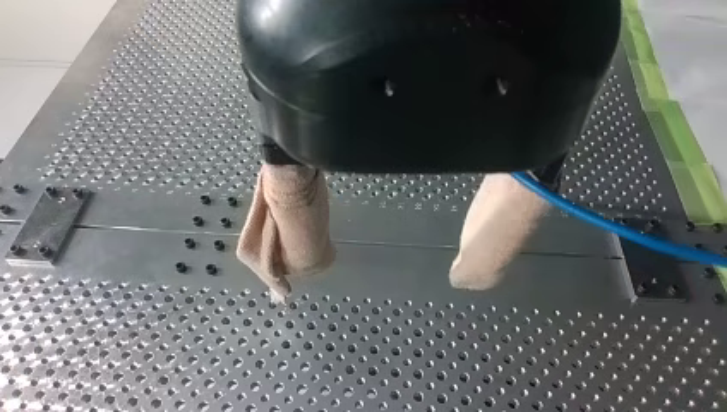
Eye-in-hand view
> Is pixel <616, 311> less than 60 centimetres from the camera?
yep
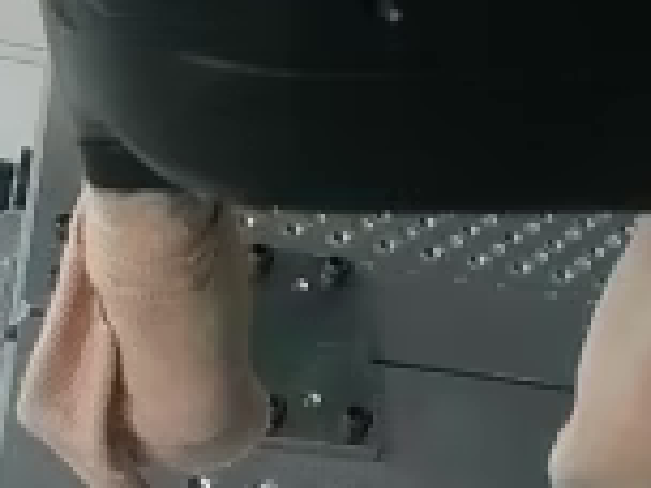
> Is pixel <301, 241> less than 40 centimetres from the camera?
nope
